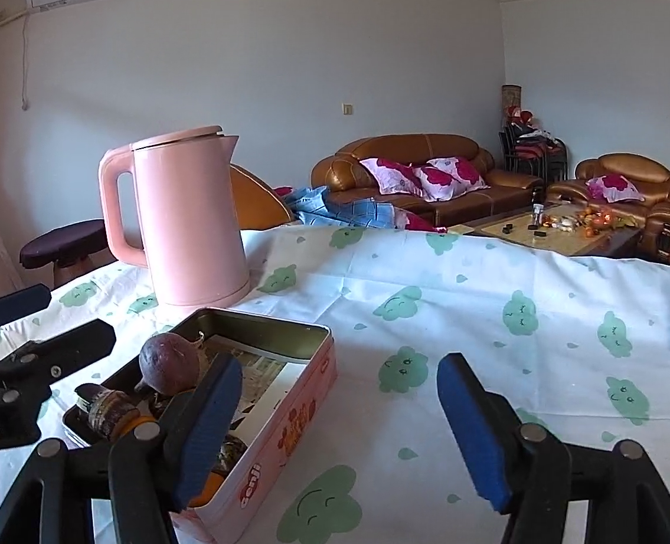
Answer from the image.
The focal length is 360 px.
[request] How much distance separates the camera from the surface at [171, 119]?
A: 0.50 metres B: 2.15 metres C: 1.04 metres D: 4.45 metres
[reply] B
[request] Of the box at [273, 442] and the surface at [484, 90], which lies nearer to the camera?
A: the box at [273, 442] B: the surface at [484, 90]
[reply] A
[request] So how far is the box at [273, 442] from the surface at [571, 29]?
A: 10.55 metres B: 4.83 metres
[reply] B
[request] What's the z-distance of the surface at [132, 312] from the camera?
A: 0.68 metres B: 0.45 metres
[reply] B
[request] Tell me how far into the scene the surface at [70, 119] sits, measured from the camera.
A: 0.50 metres B: 0.27 metres C: 0.94 metres D: 1.75 metres
[reply] D
[request] is the surface at [571, 29] more distant from the lens than the surface at [493, 25]
A: No B: Yes
[reply] A
[request] Estimate the camera's range to the surface at [129, 95].
A: 0.95 metres B: 2.76 metres C: 1.94 metres D: 1.36 metres
[reply] C
